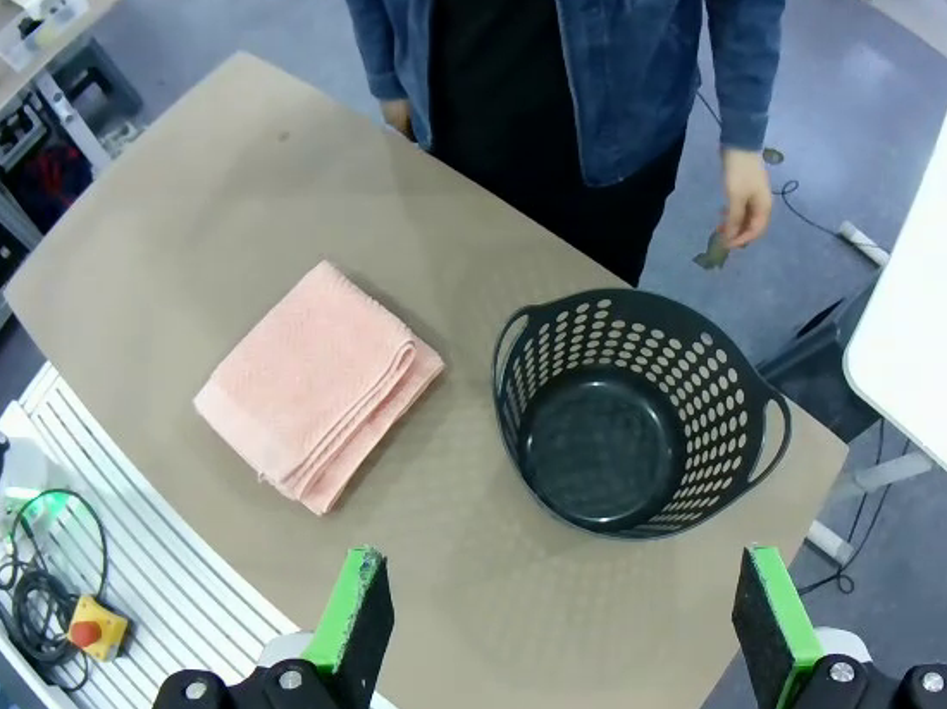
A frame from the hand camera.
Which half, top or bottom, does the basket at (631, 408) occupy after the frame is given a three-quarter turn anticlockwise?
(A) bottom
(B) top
A
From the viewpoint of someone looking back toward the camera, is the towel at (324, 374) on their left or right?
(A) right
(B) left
A
